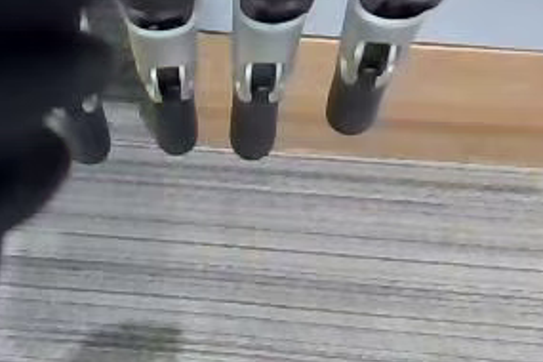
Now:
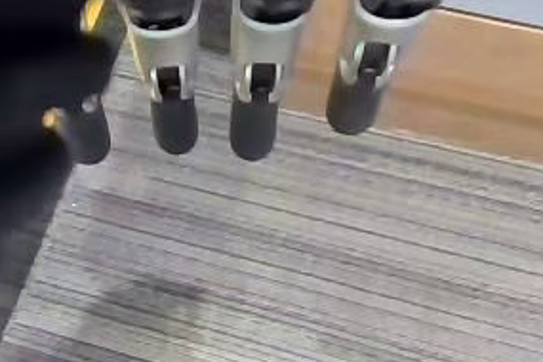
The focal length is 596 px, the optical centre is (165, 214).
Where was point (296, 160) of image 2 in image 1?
[204, 193]
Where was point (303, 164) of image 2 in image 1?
[211, 196]
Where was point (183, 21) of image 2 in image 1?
on the gripper
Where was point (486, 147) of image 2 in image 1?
[373, 152]
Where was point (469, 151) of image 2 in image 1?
[358, 158]
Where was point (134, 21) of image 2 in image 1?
on the gripper
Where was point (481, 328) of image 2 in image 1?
[396, 323]
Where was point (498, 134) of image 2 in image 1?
[379, 139]
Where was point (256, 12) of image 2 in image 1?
on the gripper
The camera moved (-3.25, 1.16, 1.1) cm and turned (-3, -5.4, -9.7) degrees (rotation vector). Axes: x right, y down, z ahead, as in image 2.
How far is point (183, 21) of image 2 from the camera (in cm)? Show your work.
Match in image 1: it moves with the camera, so can't triangulate
Depth ≈ 14.0 cm
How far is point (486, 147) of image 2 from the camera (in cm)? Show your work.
Match in image 1: (373, 152)
Lens distortion: small
Corrected for the turn = (373, 152) rotated by (3, 5.4, 9.7) degrees = (450, 160)
Parallax in x = 450 - 486 = -36 px
Pixels from centre = 450 - 165 = 285 px
Depth = (focal length · move right - pixels from centre · move ahead) / parallax = (596 · (-3.25) - 285 · 1.1) / (-36) = (-1937 - 313.5) / (-36) = -2250.5 / (-36) = 62.5 cm
